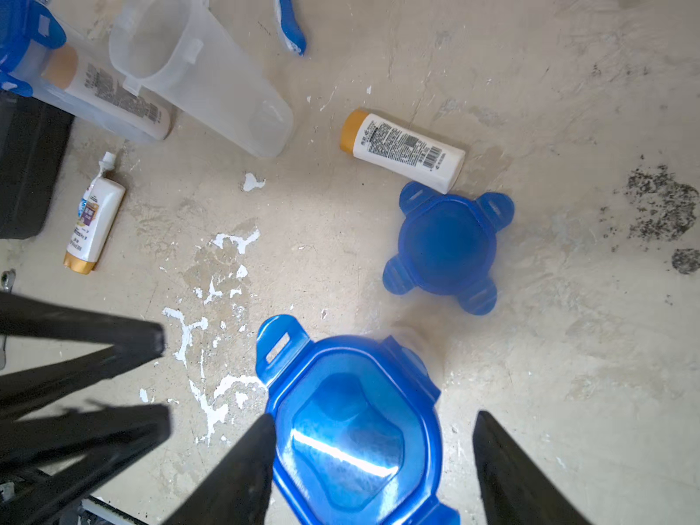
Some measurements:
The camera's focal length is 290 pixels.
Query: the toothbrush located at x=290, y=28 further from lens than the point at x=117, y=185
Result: nope
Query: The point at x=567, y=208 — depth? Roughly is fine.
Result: approx. 24 cm
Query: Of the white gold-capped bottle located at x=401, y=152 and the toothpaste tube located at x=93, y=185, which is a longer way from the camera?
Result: the toothpaste tube
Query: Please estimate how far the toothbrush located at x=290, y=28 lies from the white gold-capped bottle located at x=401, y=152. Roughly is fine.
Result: approx. 21 cm
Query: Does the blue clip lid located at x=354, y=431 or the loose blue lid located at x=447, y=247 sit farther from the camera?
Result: the loose blue lid
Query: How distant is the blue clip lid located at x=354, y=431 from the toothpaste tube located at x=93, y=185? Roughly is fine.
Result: approx. 48 cm
